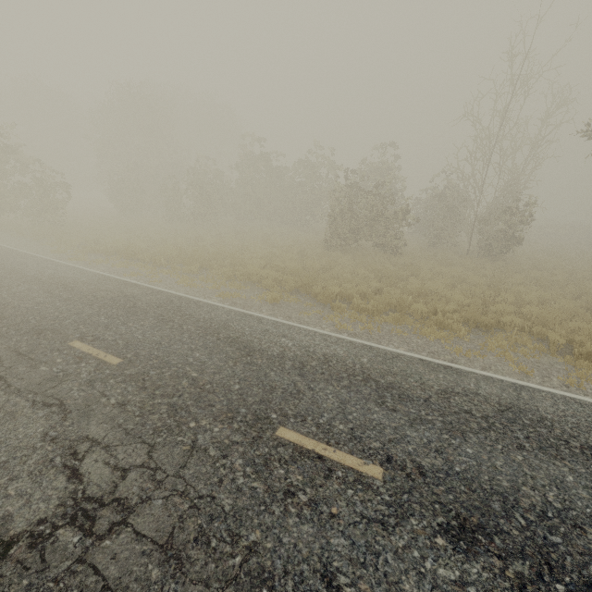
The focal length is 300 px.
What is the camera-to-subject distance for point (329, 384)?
5.46 m

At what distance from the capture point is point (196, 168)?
25.1m

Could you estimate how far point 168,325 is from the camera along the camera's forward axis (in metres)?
7.34

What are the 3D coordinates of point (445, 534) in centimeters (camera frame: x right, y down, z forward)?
(158, 252, 313)

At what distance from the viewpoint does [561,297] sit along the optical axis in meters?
11.5

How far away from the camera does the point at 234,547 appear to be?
292 centimetres

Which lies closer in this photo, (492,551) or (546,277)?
(492,551)

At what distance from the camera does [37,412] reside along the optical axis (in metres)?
4.41

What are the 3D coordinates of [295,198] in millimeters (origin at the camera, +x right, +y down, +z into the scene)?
(-42, -8768, 26594)

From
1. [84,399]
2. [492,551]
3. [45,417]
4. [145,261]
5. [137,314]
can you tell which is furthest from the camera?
[145,261]

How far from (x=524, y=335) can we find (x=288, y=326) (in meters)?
6.81

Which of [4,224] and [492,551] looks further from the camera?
[4,224]

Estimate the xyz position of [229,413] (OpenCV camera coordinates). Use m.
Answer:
(-1.03, 1.82, 4.60)

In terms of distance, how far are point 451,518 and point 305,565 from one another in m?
1.71

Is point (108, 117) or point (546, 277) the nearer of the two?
point (546, 277)

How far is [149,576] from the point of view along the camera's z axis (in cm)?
268

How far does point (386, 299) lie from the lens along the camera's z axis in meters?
9.45

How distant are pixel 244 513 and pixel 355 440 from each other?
1.77 meters

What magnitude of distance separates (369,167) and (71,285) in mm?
21798

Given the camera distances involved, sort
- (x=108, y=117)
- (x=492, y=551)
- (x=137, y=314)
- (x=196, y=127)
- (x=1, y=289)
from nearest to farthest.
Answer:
(x=492, y=551), (x=137, y=314), (x=1, y=289), (x=108, y=117), (x=196, y=127)

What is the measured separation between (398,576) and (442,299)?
9819 mm

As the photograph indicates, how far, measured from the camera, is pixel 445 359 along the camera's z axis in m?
7.00
